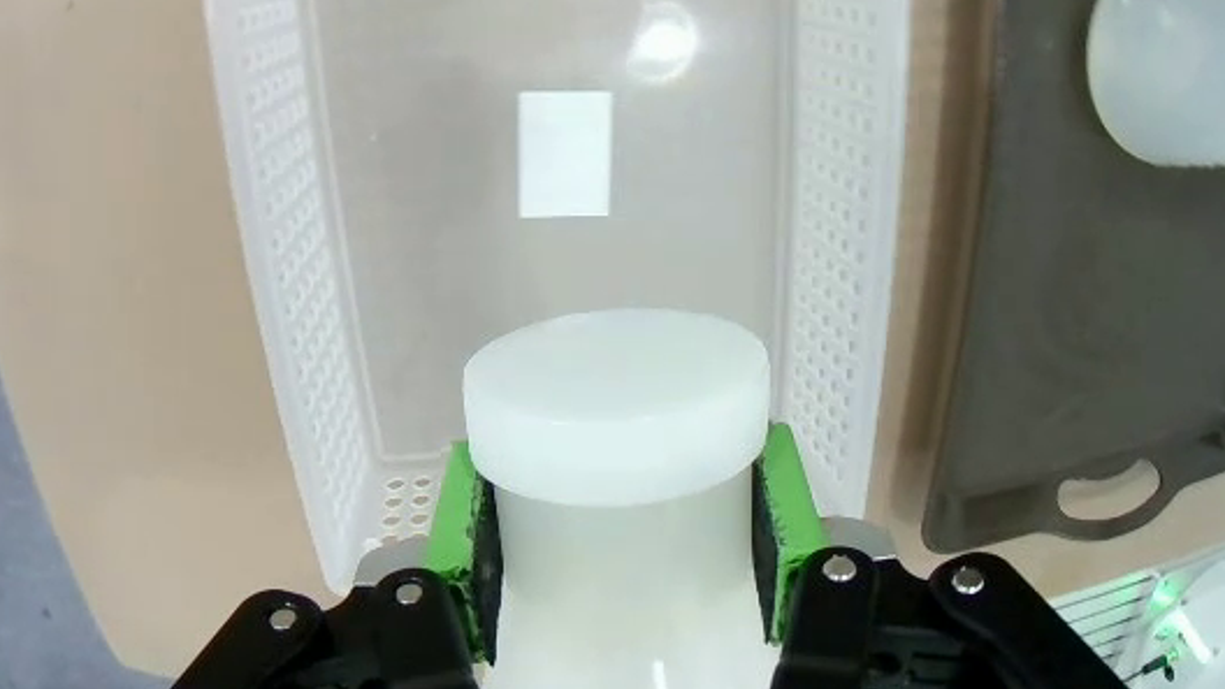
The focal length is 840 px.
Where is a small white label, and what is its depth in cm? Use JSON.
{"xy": [564, 158], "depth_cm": 32.3}
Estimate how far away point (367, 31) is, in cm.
29.8
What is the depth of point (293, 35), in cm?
28.5
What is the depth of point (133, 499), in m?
0.353
